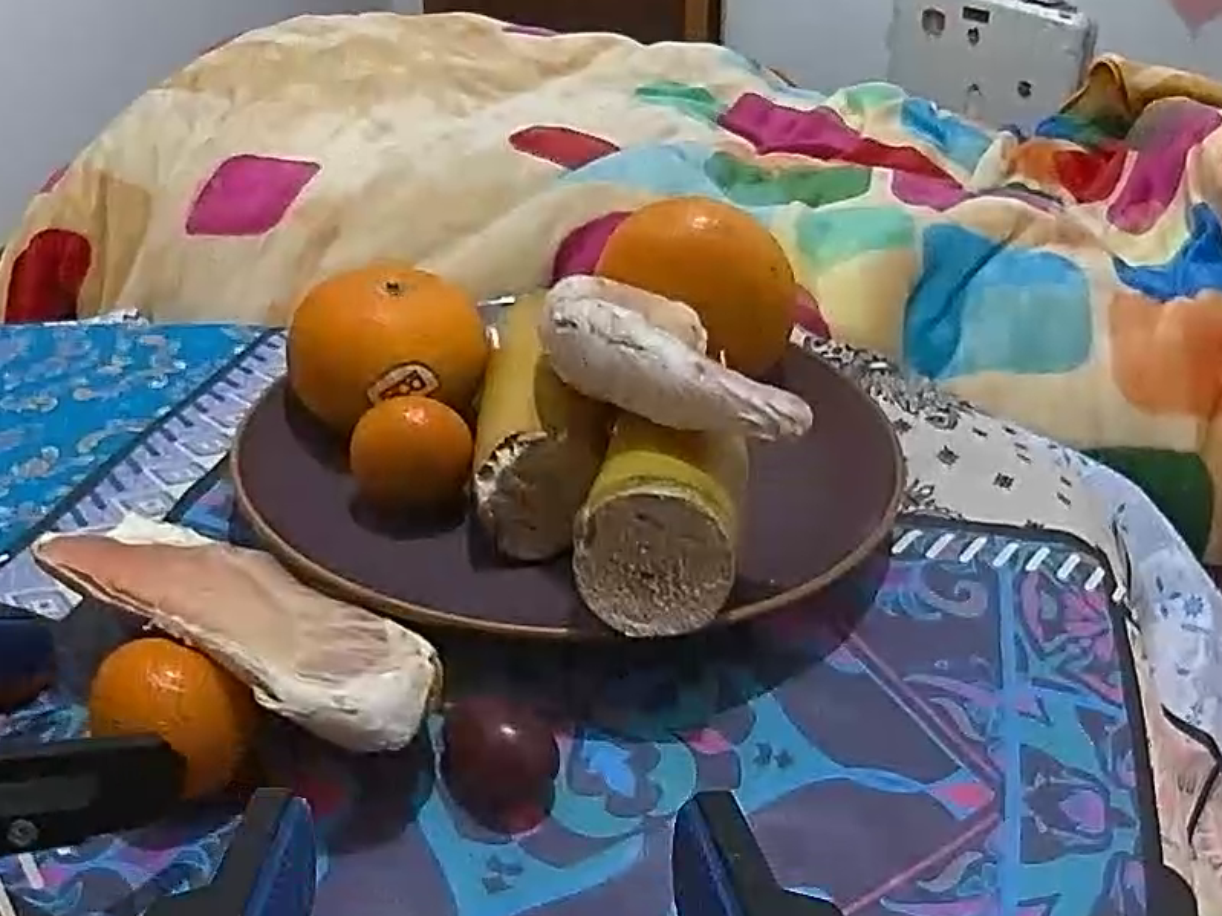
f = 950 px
### I need the width of the small dark red fruit at (500, 745).
24 millimetres.

### Tell which is farther away: the peeled pomelo segment at (347, 675) or the dark plate.
a) the peeled pomelo segment
b) the dark plate
b) the dark plate

